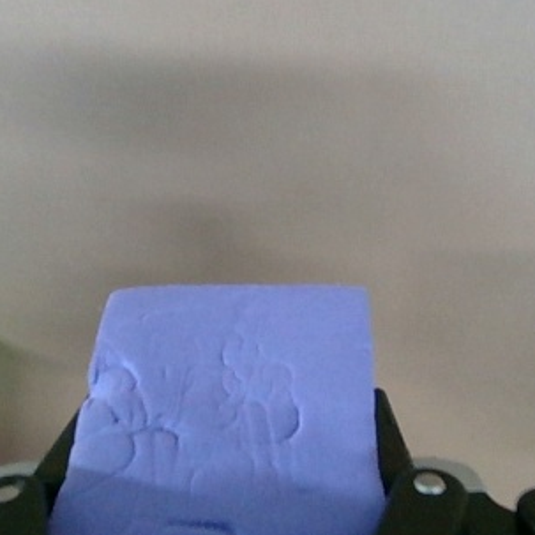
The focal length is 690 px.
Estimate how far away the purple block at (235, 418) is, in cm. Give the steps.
Physical size ≈ 5.2 cm
Opposite edges: (80, 420), (373, 417)
Size in pixels = √((373 − 80)² + (420 − 417)²) = 293 px
Distance = focal length × physical size ÷ size in pixels = 690 × 5.2 ÷ 293 = 12.2 cm
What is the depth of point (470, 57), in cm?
24.9
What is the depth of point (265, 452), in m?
0.12
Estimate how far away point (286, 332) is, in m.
0.14
